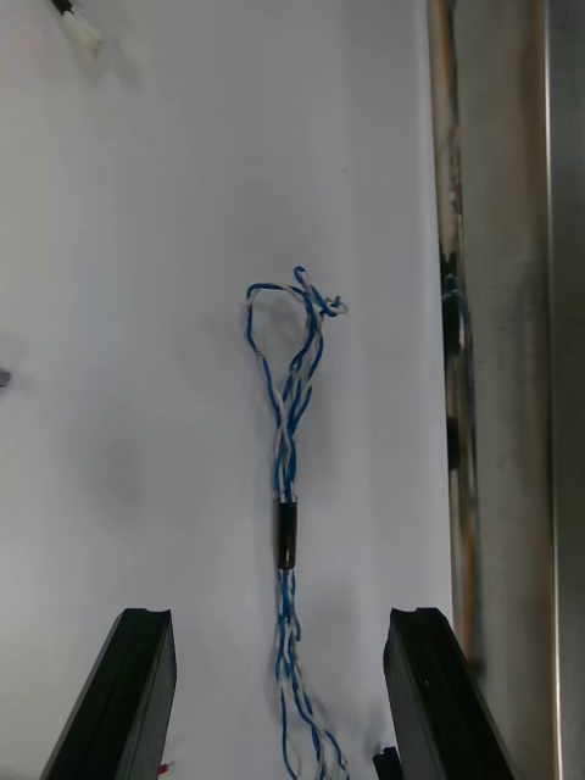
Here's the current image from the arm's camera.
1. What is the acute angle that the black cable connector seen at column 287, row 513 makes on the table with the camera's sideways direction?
~89°.
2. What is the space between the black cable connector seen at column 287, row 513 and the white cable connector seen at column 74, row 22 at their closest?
~121 mm.
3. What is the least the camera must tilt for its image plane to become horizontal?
~13°.
